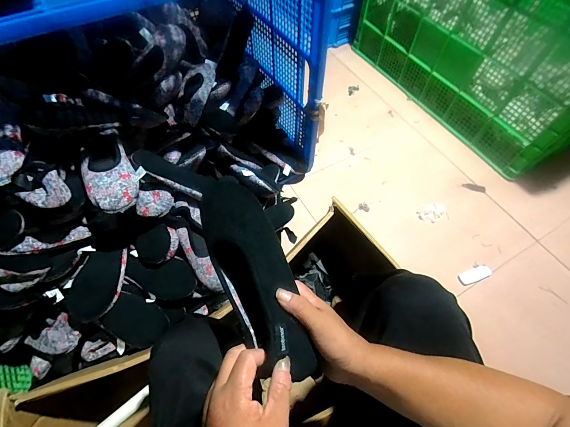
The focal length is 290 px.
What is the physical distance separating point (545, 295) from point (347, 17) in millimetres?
1523

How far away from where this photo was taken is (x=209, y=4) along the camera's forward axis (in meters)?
0.947

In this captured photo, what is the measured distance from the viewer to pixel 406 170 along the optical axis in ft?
3.675

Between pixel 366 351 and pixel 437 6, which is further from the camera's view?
pixel 437 6

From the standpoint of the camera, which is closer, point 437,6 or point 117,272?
point 117,272

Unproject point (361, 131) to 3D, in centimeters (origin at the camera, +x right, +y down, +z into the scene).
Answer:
(32.7, -34.8, 123.9)

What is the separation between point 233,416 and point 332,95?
1335 mm

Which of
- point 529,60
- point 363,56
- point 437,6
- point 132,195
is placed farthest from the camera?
point 363,56

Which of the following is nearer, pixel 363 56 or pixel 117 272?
pixel 117 272

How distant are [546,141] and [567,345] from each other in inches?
25.44

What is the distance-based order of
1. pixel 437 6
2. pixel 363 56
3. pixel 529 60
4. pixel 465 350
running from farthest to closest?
1. pixel 363 56
2. pixel 437 6
3. pixel 529 60
4. pixel 465 350

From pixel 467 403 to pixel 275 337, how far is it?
0.211 meters

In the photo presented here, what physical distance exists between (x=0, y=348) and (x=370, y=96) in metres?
1.536

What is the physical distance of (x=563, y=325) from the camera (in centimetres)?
85.3

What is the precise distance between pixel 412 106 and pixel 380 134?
24.4 cm

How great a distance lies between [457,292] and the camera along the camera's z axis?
35.21 inches

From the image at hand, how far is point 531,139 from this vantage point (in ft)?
3.340

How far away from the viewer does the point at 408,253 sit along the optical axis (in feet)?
3.082

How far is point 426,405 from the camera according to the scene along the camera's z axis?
30.5cm

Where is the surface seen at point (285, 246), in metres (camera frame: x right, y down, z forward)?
(0.002, 0.092, 0.802)

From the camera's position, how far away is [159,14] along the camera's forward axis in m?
0.839

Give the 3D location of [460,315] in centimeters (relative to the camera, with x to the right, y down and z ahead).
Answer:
(23.2, 13.5, 38.5)

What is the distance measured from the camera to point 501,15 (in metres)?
1.011
